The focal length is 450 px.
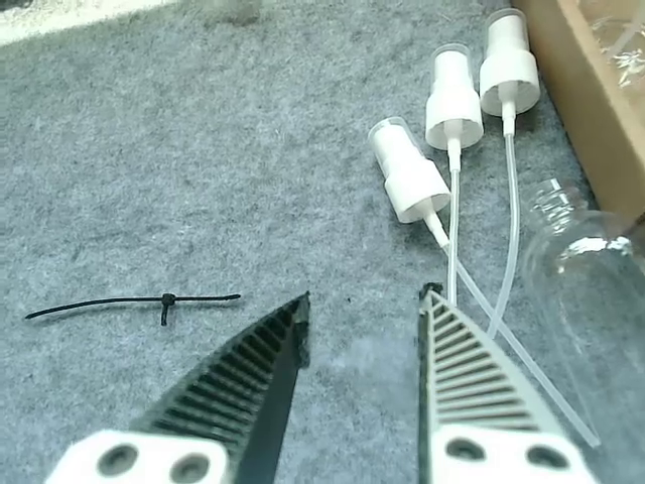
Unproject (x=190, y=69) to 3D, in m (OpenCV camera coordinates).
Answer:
(-0.071, -0.093, 0.248)

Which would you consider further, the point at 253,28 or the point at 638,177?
the point at 253,28

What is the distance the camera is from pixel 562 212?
6.21 inches

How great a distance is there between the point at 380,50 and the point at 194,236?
0.416ft

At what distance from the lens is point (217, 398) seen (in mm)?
93

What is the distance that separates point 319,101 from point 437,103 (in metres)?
0.061

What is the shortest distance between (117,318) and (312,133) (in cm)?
12.6

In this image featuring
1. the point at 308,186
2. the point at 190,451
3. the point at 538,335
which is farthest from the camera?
the point at 308,186

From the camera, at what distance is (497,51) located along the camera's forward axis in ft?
0.617

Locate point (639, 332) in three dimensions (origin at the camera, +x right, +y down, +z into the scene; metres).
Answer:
(0.112, 0.032, 0.161)

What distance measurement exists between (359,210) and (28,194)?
18.4 cm

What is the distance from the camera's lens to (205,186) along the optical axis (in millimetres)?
223

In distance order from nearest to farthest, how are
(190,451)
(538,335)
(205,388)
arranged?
(190,451), (205,388), (538,335)

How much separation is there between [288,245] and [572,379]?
0.121 metres

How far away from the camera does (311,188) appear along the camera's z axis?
208 mm

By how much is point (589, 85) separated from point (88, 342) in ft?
0.760

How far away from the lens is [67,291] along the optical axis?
0.224m

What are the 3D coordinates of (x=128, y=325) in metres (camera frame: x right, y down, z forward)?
(-0.089, 0.039, 0.210)

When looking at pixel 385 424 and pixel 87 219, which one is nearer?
pixel 385 424

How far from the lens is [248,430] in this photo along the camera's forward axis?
85 mm

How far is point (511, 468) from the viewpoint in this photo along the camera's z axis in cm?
6.8

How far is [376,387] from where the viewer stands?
0.176m

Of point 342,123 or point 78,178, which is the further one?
point 78,178
